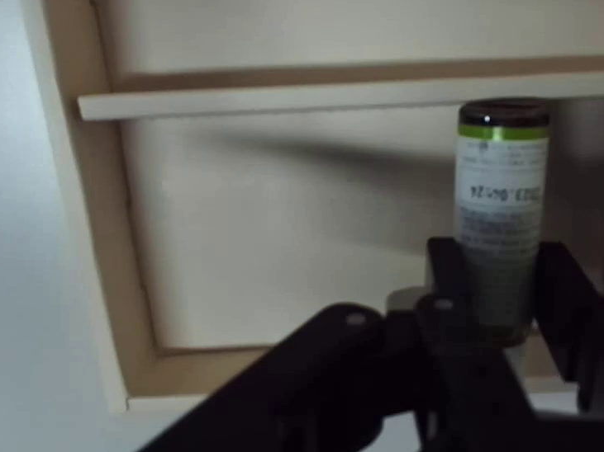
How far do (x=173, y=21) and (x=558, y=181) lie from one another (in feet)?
0.398

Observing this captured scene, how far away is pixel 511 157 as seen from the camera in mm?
139

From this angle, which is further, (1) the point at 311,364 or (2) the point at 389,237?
(2) the point at 389,237

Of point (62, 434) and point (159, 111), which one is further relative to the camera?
point (62, 434)

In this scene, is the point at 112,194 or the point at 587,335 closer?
the point at 587,335

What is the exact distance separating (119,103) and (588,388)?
13.7 centimetres

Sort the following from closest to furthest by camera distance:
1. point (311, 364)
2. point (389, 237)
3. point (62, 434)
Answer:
point (311, 364)
point (389, 237)
point (62, 434)

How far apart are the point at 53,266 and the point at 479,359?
15.5 cm

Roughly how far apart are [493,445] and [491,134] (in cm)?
8.3

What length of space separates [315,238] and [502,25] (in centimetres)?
8.6

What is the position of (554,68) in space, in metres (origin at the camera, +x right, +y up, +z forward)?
(0.074, 0.047, 0.169)

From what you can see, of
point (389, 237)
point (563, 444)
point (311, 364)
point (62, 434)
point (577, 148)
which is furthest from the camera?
point (62, 434)

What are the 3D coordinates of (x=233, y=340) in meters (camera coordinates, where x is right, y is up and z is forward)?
(-0.022, -0.038, 0.210)

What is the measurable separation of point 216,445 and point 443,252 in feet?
0.276

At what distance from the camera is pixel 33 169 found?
7.79 inches

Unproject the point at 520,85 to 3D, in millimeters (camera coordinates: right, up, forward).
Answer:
(57, 37, 151)

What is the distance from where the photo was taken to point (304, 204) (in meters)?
0.191

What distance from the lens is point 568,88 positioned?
0.149m

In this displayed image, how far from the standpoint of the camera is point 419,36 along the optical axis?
171 mm

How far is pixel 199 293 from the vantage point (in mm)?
205

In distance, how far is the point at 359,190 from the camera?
0.188 metres

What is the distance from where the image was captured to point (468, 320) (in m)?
0.119

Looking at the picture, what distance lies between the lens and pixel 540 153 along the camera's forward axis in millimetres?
140
